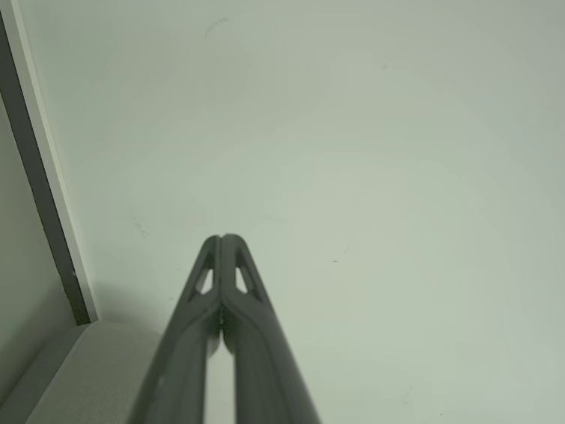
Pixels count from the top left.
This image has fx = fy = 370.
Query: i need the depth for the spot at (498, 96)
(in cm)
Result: 43.5 cm
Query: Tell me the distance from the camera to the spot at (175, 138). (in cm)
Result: 47.0 cm
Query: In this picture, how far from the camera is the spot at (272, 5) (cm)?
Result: 40.4 cm
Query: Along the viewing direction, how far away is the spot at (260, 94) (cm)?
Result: 44.1 cm
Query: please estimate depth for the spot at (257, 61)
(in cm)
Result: 42.7 cm
